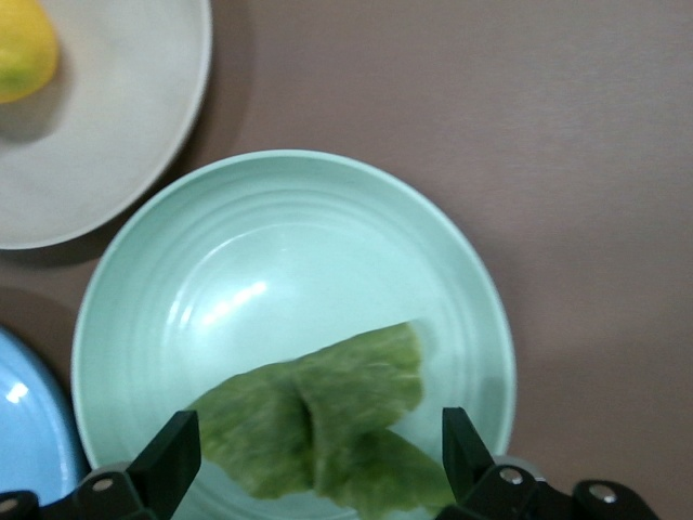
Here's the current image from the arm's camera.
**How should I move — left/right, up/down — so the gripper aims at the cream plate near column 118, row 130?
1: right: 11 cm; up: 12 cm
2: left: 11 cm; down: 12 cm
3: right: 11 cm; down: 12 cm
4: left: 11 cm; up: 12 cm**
4

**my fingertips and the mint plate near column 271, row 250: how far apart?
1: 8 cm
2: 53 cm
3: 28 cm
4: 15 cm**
1

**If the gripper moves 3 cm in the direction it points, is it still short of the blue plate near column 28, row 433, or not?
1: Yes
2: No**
1

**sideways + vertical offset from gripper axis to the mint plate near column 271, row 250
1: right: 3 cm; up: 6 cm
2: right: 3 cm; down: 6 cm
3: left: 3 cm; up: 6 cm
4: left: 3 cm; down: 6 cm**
3

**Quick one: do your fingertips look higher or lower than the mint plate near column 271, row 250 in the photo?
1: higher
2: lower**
2

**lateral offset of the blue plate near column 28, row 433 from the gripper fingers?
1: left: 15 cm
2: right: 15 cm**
1

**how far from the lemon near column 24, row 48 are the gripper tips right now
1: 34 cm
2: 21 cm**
2

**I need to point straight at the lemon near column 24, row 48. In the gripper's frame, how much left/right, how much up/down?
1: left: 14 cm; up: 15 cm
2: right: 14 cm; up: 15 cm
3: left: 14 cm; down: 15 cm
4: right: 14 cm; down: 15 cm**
1

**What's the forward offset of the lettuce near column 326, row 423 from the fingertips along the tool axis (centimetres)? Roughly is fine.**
1 cm.

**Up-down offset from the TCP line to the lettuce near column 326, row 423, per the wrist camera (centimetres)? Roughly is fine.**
Down: 1 cm.

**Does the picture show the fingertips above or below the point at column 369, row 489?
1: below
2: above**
2

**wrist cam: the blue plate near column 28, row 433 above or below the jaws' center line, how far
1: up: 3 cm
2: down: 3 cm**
2

